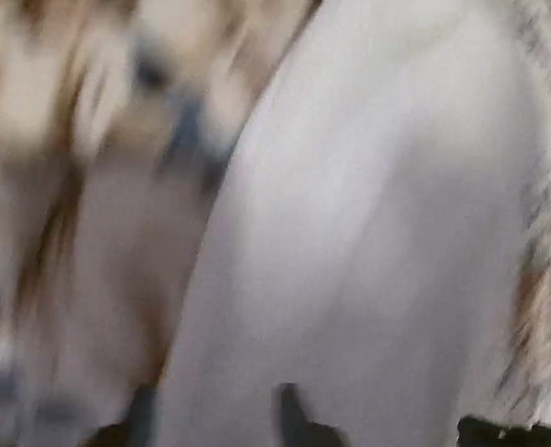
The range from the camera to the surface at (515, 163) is 34.4 cm.
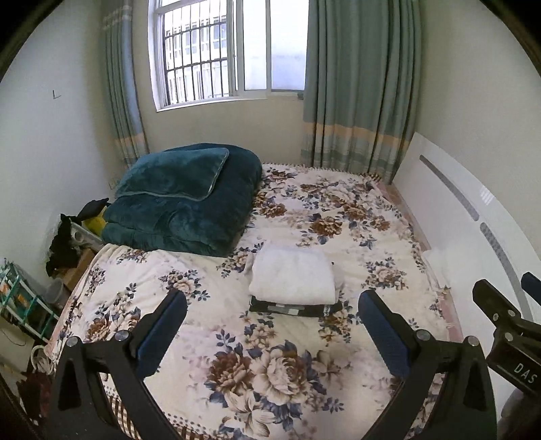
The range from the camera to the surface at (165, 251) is 84.8 cm.
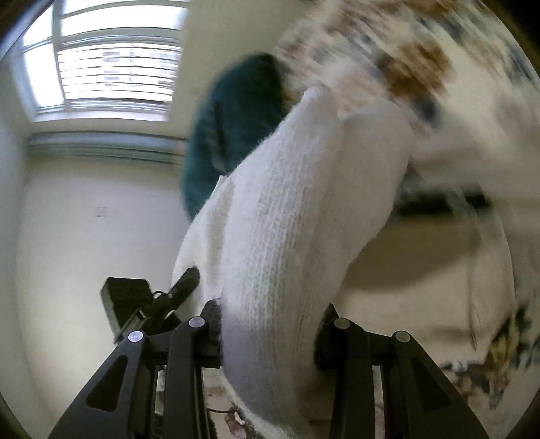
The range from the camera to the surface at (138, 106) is 126.7 cm.
